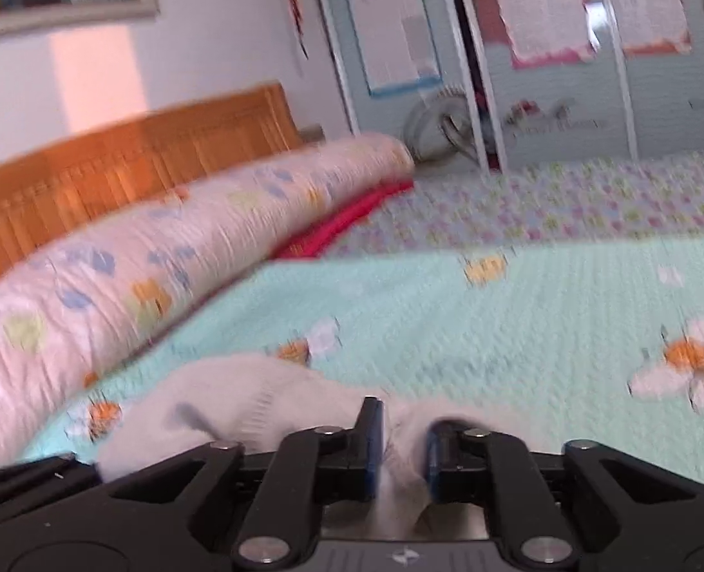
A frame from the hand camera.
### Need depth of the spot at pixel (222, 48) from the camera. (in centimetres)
179 cm

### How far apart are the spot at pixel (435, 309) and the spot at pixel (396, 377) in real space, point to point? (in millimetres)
175 mm

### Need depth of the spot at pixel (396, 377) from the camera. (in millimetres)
602 mm

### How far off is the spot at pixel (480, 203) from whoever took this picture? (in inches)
49 in

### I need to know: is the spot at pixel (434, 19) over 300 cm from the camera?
nope

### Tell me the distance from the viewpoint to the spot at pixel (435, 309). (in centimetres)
74 cm

